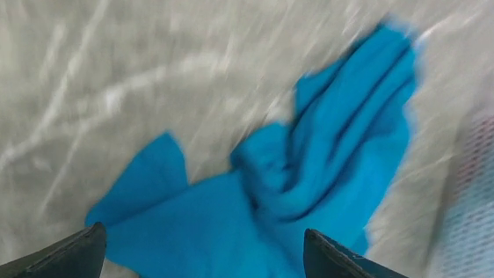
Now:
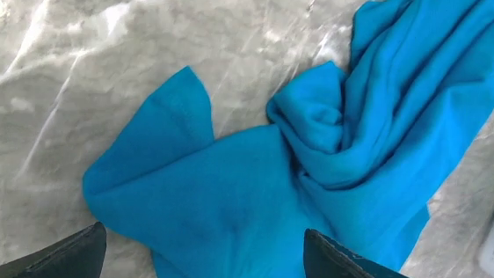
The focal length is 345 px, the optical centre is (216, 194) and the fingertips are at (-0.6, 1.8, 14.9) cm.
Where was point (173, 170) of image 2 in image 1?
[157, 210]
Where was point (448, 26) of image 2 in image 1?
[365, 94]
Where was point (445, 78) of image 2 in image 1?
[366, 132]
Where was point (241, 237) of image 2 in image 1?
[214, 262]
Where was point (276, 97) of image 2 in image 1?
[236, 150]
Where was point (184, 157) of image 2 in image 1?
[166, 200]
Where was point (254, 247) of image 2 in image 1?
[224, 271]
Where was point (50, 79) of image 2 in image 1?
[63, 144]
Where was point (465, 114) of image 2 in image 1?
[382, 160]
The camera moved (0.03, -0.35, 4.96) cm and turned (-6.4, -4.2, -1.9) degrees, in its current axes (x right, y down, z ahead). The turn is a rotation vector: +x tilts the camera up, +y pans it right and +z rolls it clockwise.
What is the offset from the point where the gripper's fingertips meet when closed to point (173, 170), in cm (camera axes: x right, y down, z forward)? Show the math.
Match in image 1: (157, 210)
Lens distortion: small
Without the rotation = (157, 210) rotated by (6.4, 4.2, 1.9) degrees = (183, 170)
Shift in x = 183 − 173 = 10 px
Pixels from centre = 183 − 216 = -33 px
Depth = (focal length × move right − pixels from centre × move ahead) / shift = (345 × 0.03 − (-33) × 4.96) / 10 = (10.35 − (-163.68)) / 10 = 174.03 / 10 = 17.4 cm
Right of the camera = (x − centre x) × depth / focal length = (173 − 216) × 17.4 / 345 = -2.2 cm
Down from the camera = (y − centre y) × depth / focal length = (170 − 194) × 17.4 / 345 = -1.2 cm
From the fingertips = (right, down, depth) − fingertips = (-2.2, -1.2, 17.4) − (-0.6, 1.8, 14.9) = (-1.6, -3.0, 2.5) cm
Would closing now pinch that exact spot? no
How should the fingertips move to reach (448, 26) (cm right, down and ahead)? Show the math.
Match in image 1: (365, 94)
Lens distortion: small
Without the rotation = (365, 94) rotated by (6.4, 4.2, 1.9) degrees = (407, 52)
Shift in x = 407 − 448 = -41 px
Pixels from centre = 407 − 216 = 191 px
Depth = (focal length × move right − pixels from centre × move ahead) / shift = (345 × 0.03 − 191 × 4.96) / (-41) = (10.35 − 947.36) / (-41) = -937.01 / (-41) = 22.9 cm
Right of the camera ≈ 15.6 cm
Down from the camera ≈ -11.2 cm
From the fingertips = (right, down, depth) − fingertips = (15.6, -11.2, 22.9) − (-0.6, 1.8, 14.9) = (16.2, -13.0, 8.0) cm
Would closing now pinch that exact spot? no
